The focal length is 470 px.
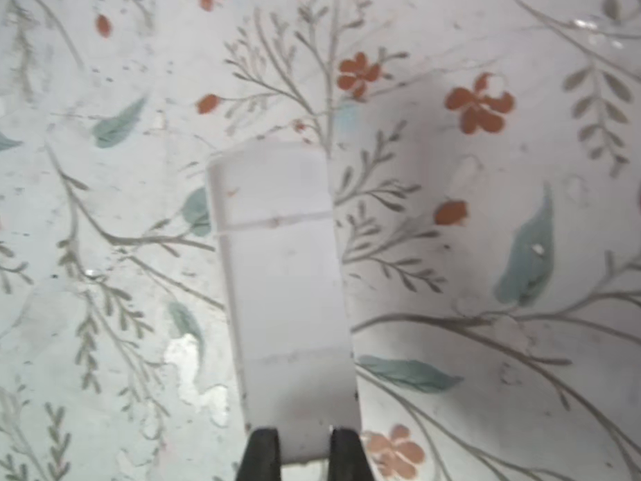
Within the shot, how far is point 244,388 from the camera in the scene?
0.099 m

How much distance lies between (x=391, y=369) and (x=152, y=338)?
8.0cm

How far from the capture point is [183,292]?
0.155 m

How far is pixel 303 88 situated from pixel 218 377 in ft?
0.297

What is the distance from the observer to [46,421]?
0.565 ft

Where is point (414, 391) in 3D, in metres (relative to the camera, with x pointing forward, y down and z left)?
(0.140, 0.040, -0.026)

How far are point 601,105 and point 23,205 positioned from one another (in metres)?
0.191

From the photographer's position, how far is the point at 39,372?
0.563 ft

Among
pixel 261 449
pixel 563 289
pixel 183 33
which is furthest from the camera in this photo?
pixel 183 33

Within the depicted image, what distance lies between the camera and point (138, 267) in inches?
6.24

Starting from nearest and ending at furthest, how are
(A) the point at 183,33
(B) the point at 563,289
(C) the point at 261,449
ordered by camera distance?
(C) the point at 261,449 < (B) the point at 563,289 < (A) the point at 183,33

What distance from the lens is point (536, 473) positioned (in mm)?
133

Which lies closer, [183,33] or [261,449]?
[261,449]

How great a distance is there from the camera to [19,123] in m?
0.166

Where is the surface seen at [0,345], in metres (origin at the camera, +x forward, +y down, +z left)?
(0.175, 0.036, 0.121)

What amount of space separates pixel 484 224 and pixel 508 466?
2.44 inches

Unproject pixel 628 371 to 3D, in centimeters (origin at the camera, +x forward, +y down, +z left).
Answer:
(12.6, 3.1, -7.9)

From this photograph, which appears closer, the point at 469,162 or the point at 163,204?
the point at 469,162

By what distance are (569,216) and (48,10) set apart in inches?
7.27

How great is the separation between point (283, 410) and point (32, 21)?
0.160m

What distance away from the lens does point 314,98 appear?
139mm

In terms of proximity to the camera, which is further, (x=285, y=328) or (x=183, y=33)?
(x=183, y=33)

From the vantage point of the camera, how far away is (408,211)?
0.136 meters
